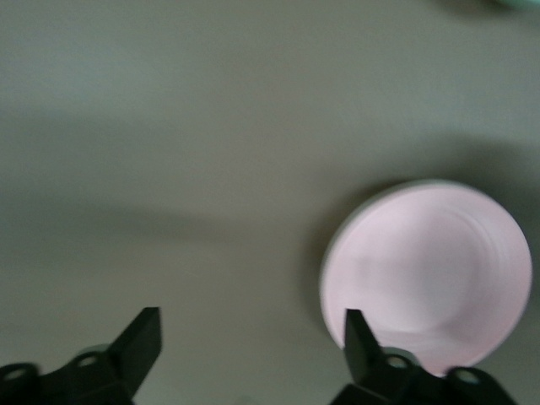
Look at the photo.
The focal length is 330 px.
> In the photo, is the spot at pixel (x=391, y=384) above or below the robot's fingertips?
below
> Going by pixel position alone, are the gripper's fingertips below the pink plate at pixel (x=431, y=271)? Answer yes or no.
yes
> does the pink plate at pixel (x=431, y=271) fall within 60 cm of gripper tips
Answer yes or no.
yes
